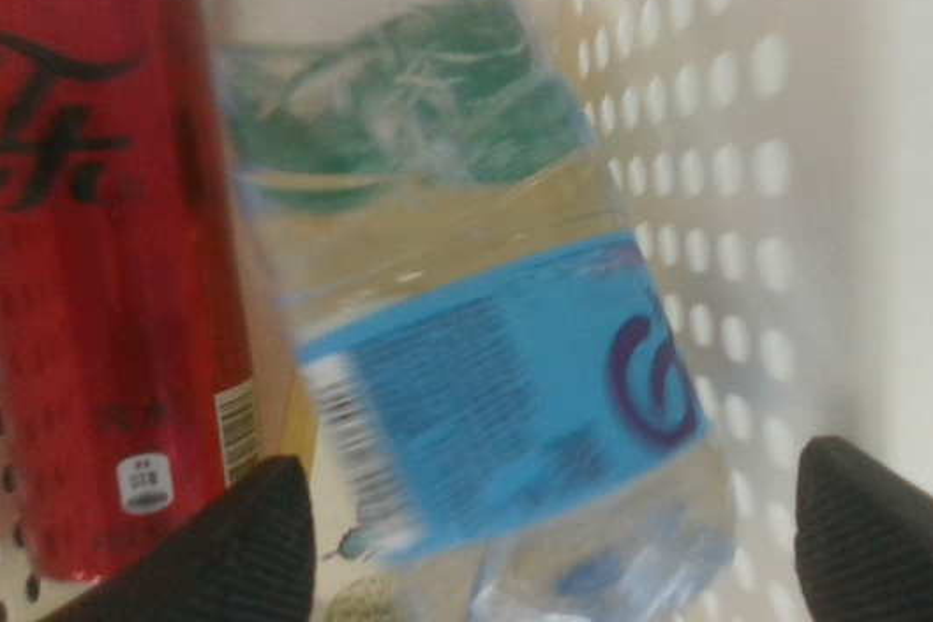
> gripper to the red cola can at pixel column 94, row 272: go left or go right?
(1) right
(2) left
(2)
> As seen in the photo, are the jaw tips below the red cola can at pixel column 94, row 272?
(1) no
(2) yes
(2)
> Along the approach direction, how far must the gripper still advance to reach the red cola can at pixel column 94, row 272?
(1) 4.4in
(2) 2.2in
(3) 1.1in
(2)
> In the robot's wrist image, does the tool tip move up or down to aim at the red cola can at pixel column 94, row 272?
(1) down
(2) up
(2)
